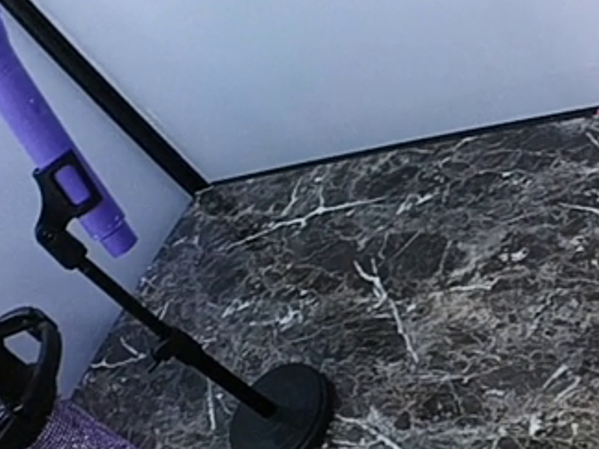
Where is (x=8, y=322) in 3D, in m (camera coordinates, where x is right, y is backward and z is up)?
(-0.147, -0.296, -0.049)

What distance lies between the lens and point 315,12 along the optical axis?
68.5 centimetres

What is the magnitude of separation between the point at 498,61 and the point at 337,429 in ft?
1.303

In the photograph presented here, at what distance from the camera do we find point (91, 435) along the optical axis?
11.93 inches

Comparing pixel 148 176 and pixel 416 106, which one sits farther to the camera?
pixel 148 176

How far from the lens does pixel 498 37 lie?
59.4 cm

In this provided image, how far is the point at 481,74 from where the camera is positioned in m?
0.643

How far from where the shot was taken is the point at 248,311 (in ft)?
2.412

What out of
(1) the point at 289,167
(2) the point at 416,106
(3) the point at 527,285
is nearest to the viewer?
(3) the point at 527,285

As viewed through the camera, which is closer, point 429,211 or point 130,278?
point 429,211

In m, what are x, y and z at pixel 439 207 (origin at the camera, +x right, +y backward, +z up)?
(0.141, -0.632, 0.017)

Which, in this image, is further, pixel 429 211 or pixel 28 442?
pixel 429 211

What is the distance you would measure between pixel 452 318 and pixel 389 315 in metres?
0.071

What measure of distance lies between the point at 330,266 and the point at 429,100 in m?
0.224

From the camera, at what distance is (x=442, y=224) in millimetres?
613

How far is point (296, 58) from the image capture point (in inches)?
29.88

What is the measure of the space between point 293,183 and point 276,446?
16.50 inches

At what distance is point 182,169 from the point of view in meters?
1.095

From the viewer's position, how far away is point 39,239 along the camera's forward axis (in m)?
0.452

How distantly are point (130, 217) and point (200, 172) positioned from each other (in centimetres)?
14.6

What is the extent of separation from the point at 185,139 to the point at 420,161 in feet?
1.555

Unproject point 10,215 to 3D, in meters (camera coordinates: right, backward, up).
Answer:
(-0.446, -0.910, 0.013)

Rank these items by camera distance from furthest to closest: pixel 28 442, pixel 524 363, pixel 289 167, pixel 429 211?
pixel 289 167 → pixel 429 211 → pixel 524 363 → pixel 28 442
